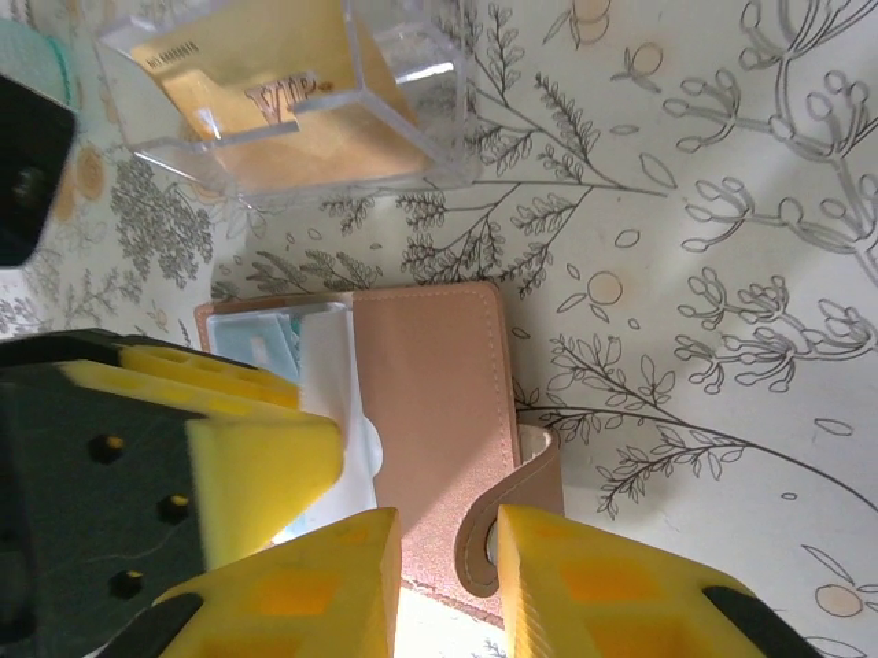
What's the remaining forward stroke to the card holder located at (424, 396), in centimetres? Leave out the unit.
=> 6.8
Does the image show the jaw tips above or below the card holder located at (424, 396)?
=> below
